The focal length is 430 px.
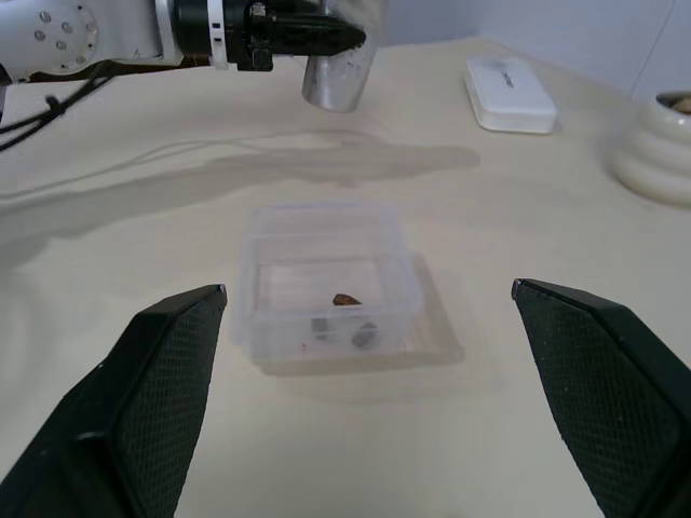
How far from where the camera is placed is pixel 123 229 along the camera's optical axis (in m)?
0.340

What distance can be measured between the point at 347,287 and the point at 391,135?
9.91 inches

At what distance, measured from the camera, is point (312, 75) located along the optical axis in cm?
34.8

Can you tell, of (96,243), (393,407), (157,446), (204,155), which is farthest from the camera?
(204,155)

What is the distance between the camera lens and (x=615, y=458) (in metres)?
0.067

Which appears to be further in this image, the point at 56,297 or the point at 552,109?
the point at 552,109

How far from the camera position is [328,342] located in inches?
9.65

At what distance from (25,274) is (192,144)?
0.689 feet

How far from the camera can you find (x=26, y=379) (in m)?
0.237

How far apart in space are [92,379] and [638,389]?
8.0 cm

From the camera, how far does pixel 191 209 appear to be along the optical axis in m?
0.363

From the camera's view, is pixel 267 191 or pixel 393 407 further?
pixel 267 191

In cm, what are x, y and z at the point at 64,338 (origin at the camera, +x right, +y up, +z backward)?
(-16.7, -5.1, -25.9)

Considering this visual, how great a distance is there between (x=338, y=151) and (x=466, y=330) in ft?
0.822

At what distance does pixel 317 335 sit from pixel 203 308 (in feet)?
0.515

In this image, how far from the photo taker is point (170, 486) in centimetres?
6.9

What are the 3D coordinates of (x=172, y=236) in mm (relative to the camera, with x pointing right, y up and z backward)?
(-129, 15, -334)

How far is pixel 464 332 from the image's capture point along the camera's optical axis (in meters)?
0.272

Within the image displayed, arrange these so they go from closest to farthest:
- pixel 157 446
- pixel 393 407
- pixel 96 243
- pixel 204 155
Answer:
1. pixel 157 446
2. pixel 393 407
3. pixel 96 243
4. pixel 204 155

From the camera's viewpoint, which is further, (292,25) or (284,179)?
(284,179)

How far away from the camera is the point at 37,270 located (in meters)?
0.302

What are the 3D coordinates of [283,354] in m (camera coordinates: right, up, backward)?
(-0.031, -0.057, -0.247)

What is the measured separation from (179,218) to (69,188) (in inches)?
4.53
